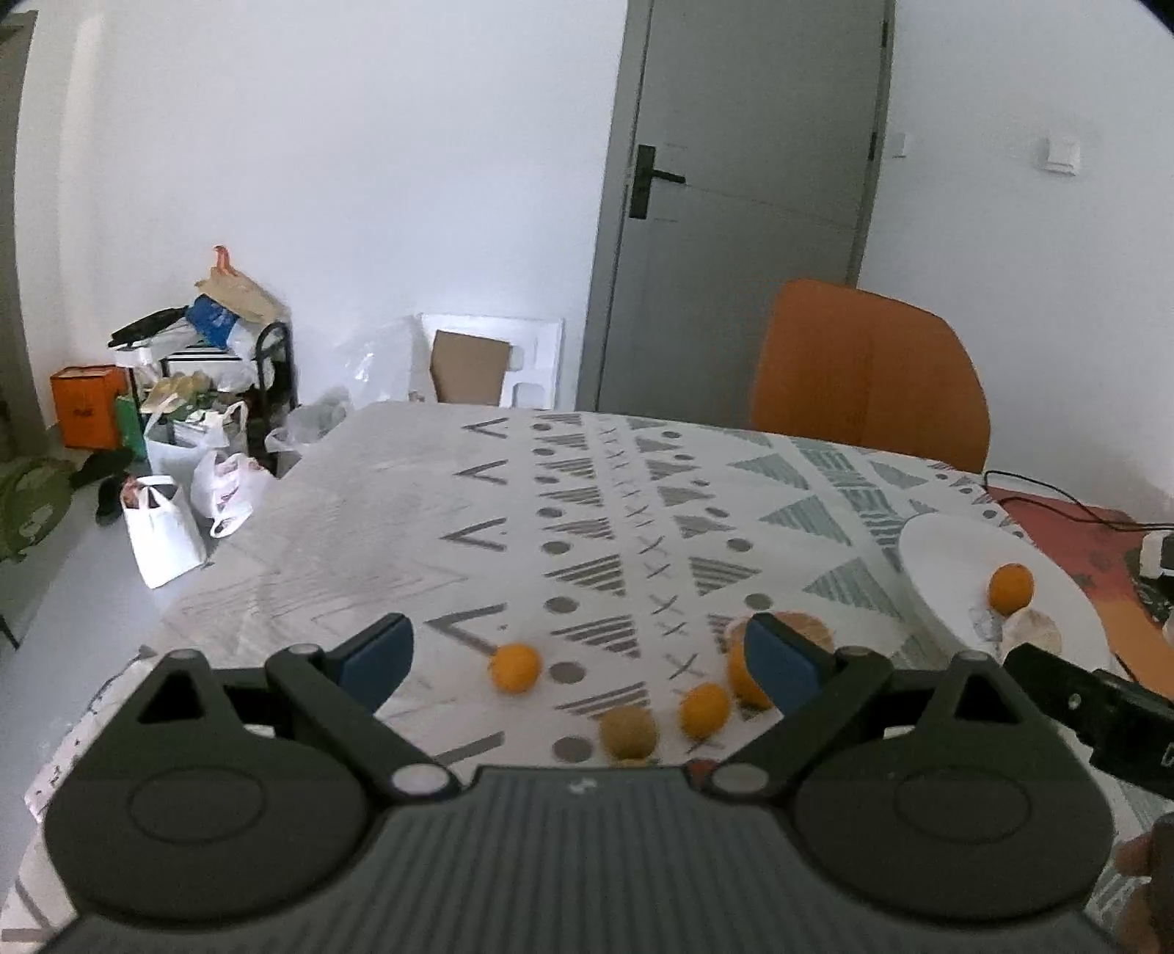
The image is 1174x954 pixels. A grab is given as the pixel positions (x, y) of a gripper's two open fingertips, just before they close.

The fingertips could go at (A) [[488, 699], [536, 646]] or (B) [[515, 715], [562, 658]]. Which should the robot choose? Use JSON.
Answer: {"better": "A", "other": "slips"}

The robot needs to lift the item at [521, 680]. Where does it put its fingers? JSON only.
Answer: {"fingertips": [[442, 680], [586, 666]]}

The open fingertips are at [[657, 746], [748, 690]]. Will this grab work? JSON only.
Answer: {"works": false, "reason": "blocked"}

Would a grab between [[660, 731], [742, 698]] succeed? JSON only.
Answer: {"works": false, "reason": "blocked"}

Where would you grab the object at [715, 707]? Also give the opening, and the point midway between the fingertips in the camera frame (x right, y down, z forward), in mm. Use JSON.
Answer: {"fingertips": [[661, 696], [745, 729]], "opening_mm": 45, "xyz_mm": [59, 108, 247]}

